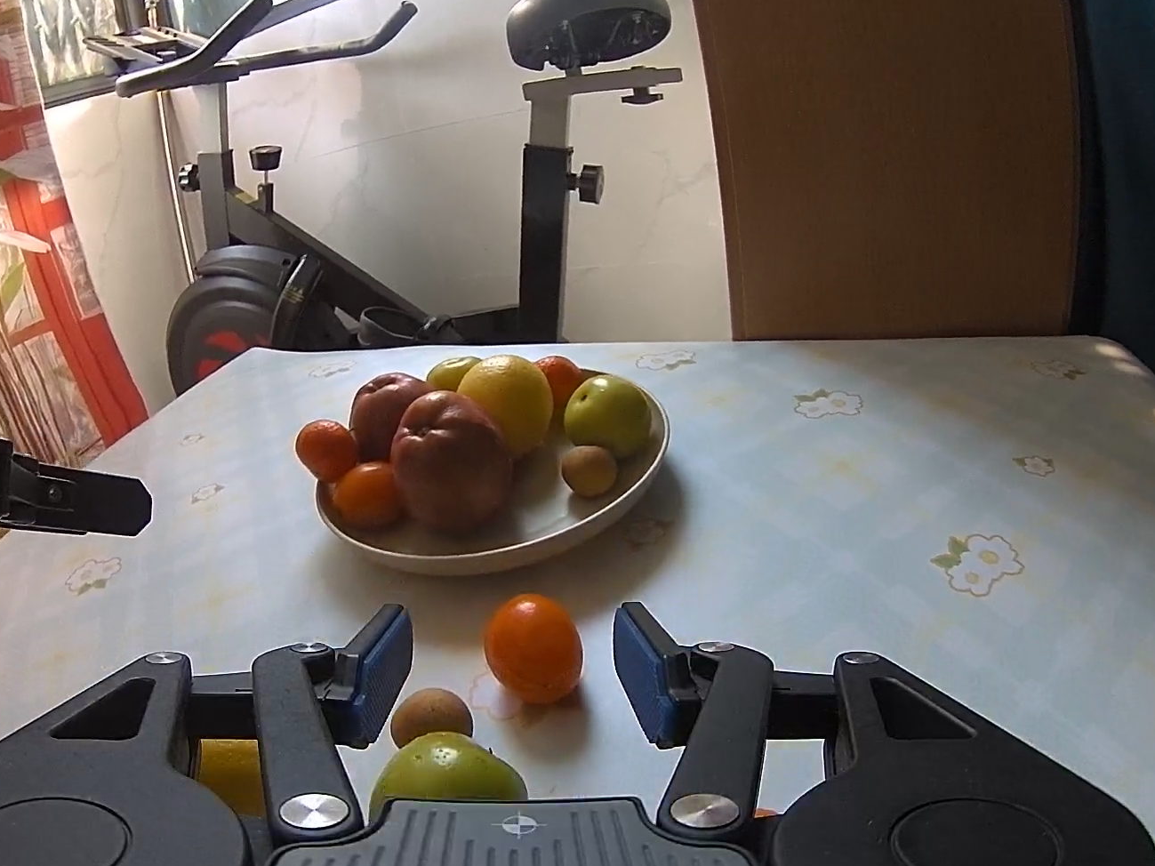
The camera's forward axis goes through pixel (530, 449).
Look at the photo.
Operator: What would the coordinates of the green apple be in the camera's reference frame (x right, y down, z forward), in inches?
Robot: [-0.7, 3.5, 7.0]
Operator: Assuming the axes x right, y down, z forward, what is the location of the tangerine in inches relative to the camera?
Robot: [0.3, 2.6, 9.2]
